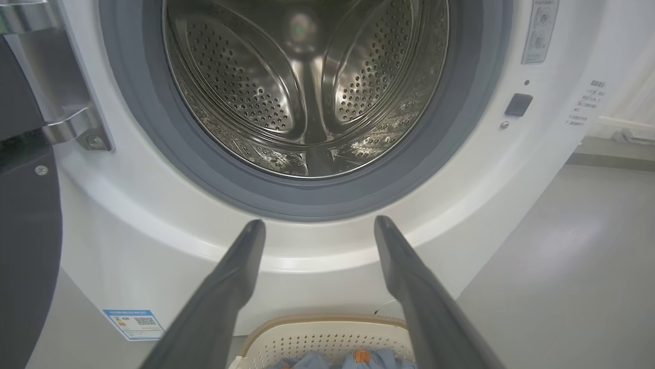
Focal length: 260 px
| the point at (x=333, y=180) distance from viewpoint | 34.7 centimeters |
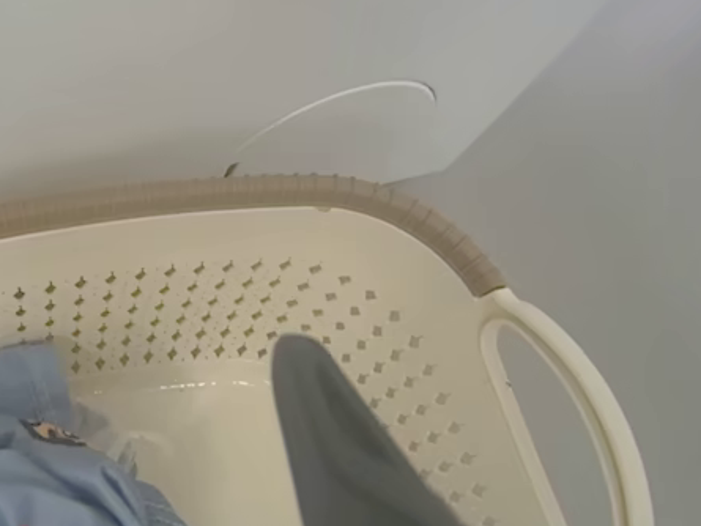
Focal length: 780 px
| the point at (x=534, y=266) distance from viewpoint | 48.3 centimeters |
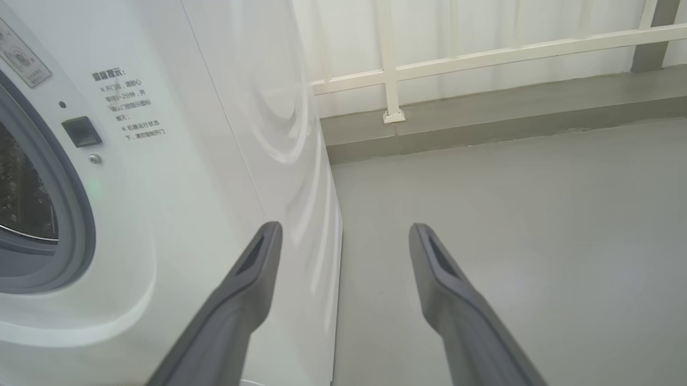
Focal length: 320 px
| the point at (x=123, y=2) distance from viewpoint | 16.1 centimeters |
